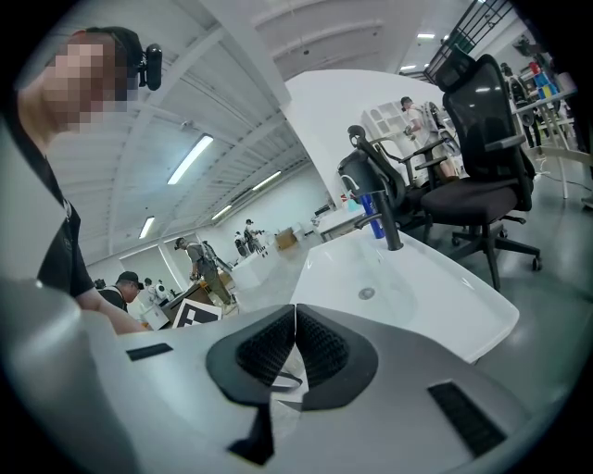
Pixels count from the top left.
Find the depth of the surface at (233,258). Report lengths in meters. 5.29 m
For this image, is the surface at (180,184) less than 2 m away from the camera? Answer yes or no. no
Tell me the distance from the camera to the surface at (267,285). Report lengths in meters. 2.94 m
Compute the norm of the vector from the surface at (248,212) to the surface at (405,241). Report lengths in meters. 5.23 m
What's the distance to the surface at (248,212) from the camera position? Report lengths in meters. 5.07 m
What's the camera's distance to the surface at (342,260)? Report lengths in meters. 0.59 m
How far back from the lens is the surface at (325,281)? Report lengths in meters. 0.51 m
